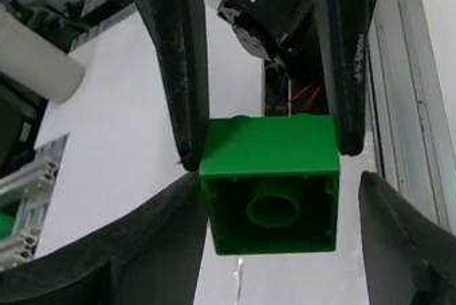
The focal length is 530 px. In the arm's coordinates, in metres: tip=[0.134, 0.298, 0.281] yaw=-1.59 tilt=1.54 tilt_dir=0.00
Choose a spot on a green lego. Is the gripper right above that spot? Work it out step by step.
Green lego: at (267, 151)
Spot straight below the gripper: (282, 182)
Error right in the picture: about 0.011 m (measured parallel to the ground, though from here the point appears left of the landing spot)
Error up in the picture: about -0.007 m (measured parallel to the ground, though from here the point appears above the landing spot)
Picture right, in the arm's axes = (cos(yaw), sin(yaw)) = (cos(-1.59), sin(-1.59)) = (-0.019, -1.000)
Picture up, in the arm's axes = (-sin(yaw), cos(yaw)) = (1.000, -0.019)
Move = error right * picture right + error up * picture up = 0.011 * (-0.019, -1.000) + (-0.007) * (1.000, -0.019) = (-0.007, -0.011) m
New position = tip + move = (0.134, 0.298) + (-0.007, -0.011) = (0.127, 0.287) m
Length of the move = sqrt((-0.007)^2 + (-0.011)^2) = 0.013 m
Lined up (within 0.02 m)? 0.013 < 0.02, so yes
